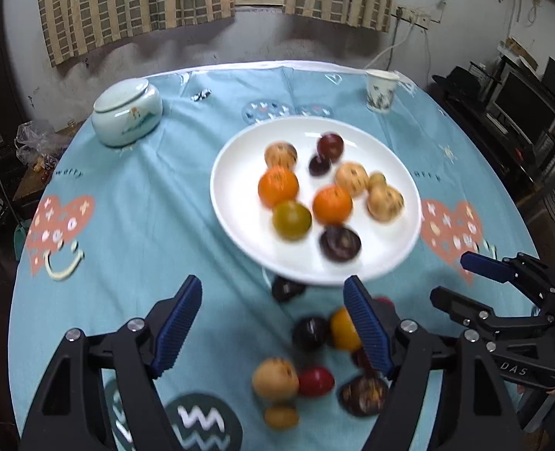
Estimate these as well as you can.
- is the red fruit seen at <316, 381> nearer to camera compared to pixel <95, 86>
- yes
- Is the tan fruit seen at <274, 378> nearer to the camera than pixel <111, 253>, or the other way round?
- the tan fruit seen at <274, 378>
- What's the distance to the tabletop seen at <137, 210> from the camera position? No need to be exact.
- 26 centimeters
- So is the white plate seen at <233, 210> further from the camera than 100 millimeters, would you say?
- yes
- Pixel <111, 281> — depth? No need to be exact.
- 21 centimeters
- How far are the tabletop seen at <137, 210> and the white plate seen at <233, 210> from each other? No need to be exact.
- 13 centimeters
